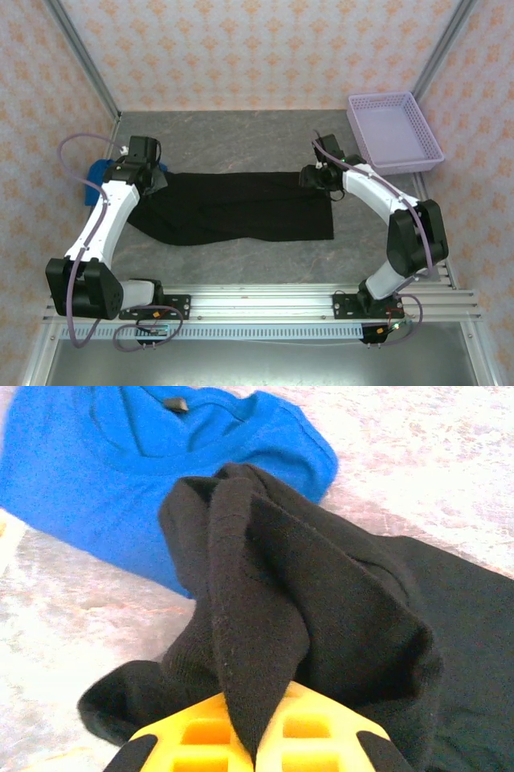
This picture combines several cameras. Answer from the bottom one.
I need the actual distance from the spot at pixel [444, 443] to the folded garment seen at [96, 475], not the on-screen one. Give it in cm.
Answer:
29.3 cm.
What is the range offset of the spot at pixel [414, 468] behind the spot at pixel [275, 715] in cm?
Answer:
20.2 cm.
Quick check: how far is the spot at pixel [414, 468] from the spot at pixel [284, 608] in cm?
Answer:
24.6 cm.
